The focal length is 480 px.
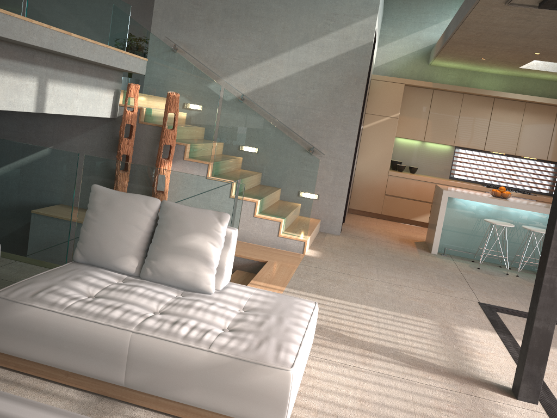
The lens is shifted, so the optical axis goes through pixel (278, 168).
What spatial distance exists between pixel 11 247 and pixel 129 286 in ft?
5.96

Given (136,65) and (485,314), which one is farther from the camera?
(136,65)

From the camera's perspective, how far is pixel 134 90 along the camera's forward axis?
567 centimetres

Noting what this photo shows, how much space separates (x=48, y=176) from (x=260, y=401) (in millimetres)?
2654

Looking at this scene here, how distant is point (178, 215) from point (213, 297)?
0.54 meters

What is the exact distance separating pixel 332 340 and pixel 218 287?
39.1 inches

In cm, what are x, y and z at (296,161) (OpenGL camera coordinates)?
(21, 8, -562)

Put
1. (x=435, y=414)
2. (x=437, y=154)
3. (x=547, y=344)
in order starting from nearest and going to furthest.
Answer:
(x=435, y=414), (x=547, y=344), (x=437, y=154)

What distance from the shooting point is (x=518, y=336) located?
4134 mm

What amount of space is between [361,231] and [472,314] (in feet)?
10.1

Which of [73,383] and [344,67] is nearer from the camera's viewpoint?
[73,383]

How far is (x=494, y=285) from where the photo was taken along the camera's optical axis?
5.55 m

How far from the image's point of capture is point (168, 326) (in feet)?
7.72

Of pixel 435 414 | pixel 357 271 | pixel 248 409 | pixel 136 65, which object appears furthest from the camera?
pixel 136 65

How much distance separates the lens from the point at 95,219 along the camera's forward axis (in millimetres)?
3013

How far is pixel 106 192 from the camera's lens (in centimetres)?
308

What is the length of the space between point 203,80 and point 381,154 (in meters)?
4.12

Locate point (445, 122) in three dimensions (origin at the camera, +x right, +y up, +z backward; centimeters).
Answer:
(302, 83, -868)

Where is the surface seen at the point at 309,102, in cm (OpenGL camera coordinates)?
(45, 94, -687)

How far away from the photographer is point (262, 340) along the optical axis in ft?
7.72

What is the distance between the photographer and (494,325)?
4244 mm

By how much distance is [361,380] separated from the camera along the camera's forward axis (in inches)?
116

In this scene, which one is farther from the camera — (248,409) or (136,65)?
(136,65)
